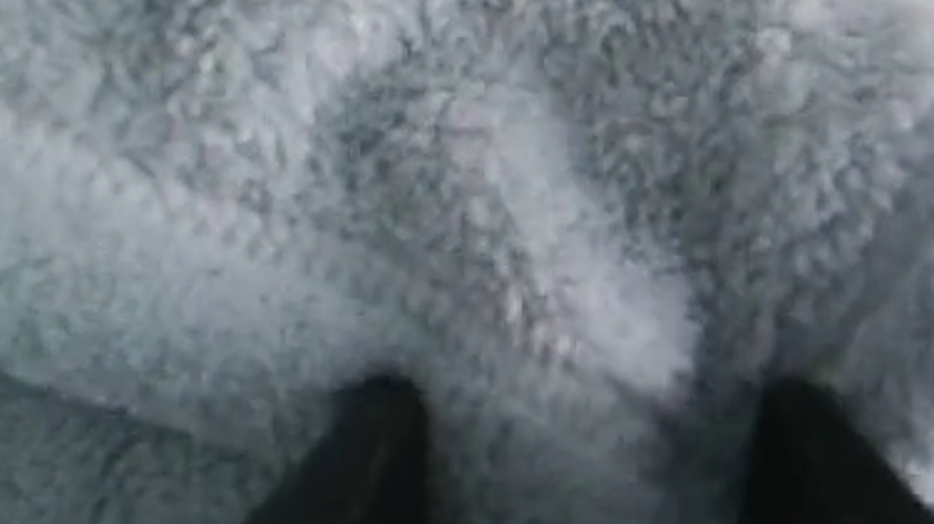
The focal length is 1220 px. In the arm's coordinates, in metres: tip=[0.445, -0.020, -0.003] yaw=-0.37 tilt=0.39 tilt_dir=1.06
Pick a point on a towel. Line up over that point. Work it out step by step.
Towel: pixel (247, 85)
Where the gripper would land: (594, 476)
Error right in the picture ≈ -0.035 m
Error up in the picture ≈ 0.038 m
Picture right, in the arm's axes = (cos(yaw), sin(yaw)) = (cos(-0.37), sin(-0.37)) = (0.932, -0.362)
Picture up, in the arm's axes = (-sin(yaw), cos(yaw)) = (0.362, 0.932)
Move = error right × picture right + error up × picture up = -0.035 × (0.932, -0.362) + 0.038 × (0.362, 0.932) = (-0.019, 0.048) m
New position = tip + move = (0.445, -0.020) + (-0.019, 0.048) = (0.426, 0.028) m
Distance to move = √((-0.019)² + 0.048²) = 0.052 m
Lined up before moving (within 0.02 m)? 0.052 ≥ 0.02, so no
